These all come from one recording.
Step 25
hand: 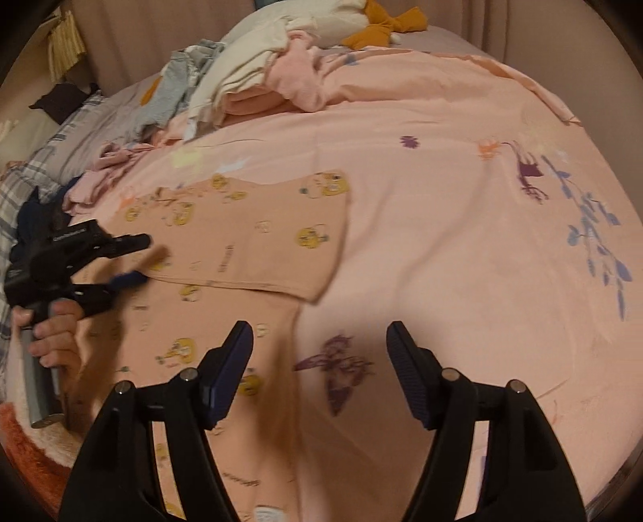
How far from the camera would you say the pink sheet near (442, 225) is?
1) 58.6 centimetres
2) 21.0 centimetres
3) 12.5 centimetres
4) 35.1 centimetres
2
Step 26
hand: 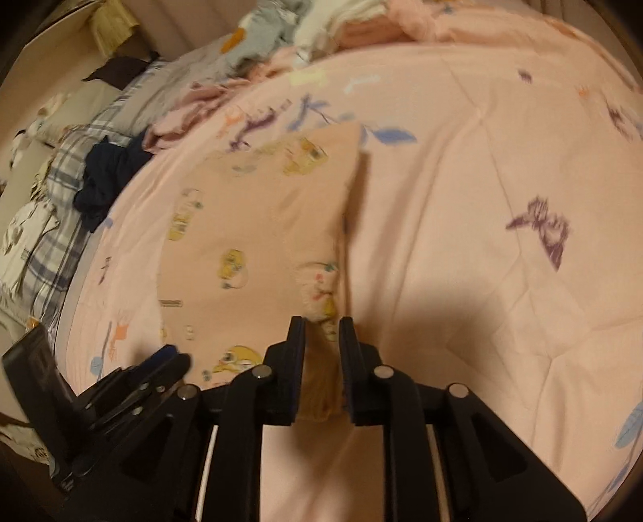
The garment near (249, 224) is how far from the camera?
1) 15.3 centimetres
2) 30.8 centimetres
1
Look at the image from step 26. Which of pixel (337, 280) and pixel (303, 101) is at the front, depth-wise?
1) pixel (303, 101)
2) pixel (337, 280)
2
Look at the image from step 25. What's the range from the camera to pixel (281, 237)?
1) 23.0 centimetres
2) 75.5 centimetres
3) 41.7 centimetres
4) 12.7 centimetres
1
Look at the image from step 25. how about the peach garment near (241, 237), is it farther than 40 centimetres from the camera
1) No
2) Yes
1
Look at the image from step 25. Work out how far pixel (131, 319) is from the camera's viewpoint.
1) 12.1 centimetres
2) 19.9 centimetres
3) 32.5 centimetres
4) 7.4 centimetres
2
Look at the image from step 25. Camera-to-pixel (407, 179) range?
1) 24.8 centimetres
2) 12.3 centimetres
1
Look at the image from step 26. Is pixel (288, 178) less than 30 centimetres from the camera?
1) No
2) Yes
2
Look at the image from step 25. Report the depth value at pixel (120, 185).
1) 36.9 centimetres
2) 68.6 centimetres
1
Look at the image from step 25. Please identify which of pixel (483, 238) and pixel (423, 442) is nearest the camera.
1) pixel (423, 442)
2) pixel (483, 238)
1
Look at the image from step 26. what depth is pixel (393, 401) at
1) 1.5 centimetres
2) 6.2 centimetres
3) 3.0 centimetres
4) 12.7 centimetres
2
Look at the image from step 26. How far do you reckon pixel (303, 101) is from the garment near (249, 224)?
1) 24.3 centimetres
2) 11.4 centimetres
1
